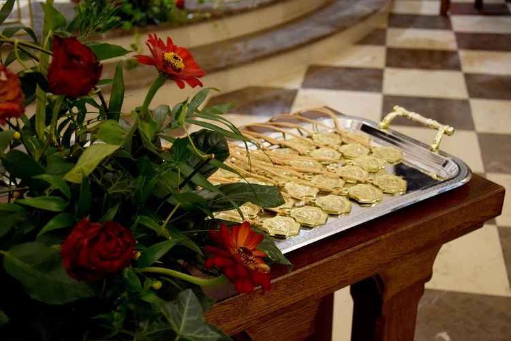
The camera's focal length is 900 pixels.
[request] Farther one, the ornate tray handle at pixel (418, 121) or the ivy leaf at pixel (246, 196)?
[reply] the ornate tray handle
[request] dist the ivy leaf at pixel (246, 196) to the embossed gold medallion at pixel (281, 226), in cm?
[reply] 20.3 centimeters
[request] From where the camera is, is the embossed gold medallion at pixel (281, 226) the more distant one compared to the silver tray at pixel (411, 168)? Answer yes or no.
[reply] no
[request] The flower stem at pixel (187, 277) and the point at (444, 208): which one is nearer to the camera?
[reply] the flower stem at pixel (187, 277)
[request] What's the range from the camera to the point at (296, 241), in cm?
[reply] 116.8 centimeters
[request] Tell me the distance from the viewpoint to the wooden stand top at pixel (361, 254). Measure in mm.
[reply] 1218 millimeters
